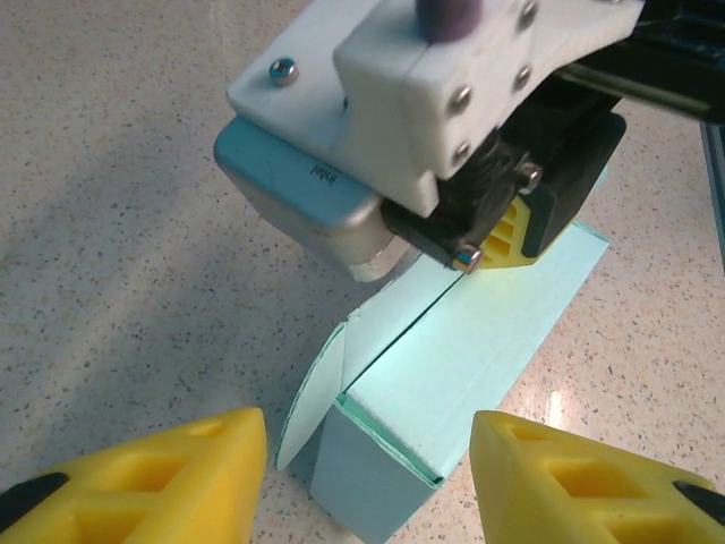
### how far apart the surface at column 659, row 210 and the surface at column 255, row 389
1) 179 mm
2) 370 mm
2)

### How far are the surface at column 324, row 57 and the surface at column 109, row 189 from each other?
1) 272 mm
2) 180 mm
1)

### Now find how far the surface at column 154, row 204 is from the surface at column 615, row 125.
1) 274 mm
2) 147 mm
1)

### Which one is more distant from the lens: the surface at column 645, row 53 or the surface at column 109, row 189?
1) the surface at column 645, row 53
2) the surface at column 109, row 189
2)

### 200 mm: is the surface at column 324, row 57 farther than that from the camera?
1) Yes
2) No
2)

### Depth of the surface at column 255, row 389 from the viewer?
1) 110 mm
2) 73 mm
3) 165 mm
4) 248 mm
4)

